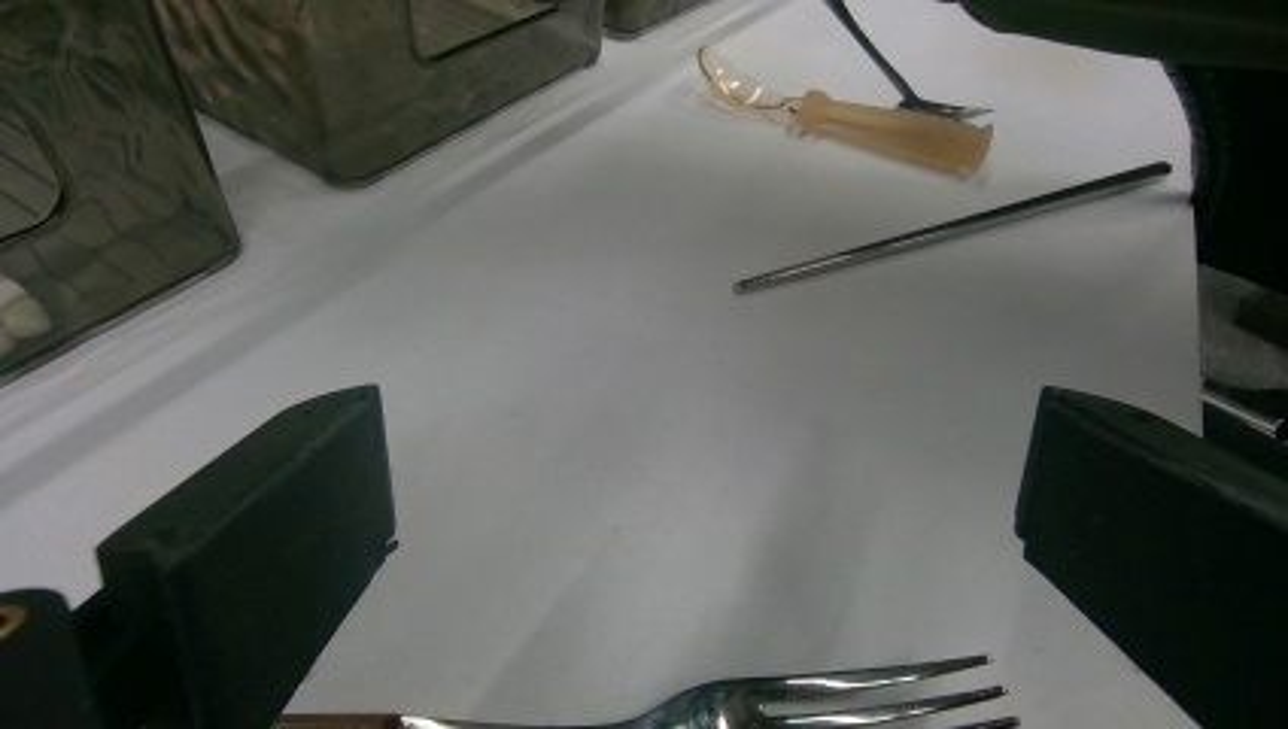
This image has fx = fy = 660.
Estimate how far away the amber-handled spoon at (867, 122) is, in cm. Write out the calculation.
Actual size ≈ 12.7 cm
Opposite edges: (702, 74), (985, 156)
Apparent size = √((985 - 702)² + (156 - 74)²) = 295 px
Distance from the camera = focal length · actual size / apparent size = 660 · 12.7 / 295 = 28.4 cm
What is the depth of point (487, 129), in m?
0.249
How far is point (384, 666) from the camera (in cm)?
12.1
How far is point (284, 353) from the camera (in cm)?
16.6
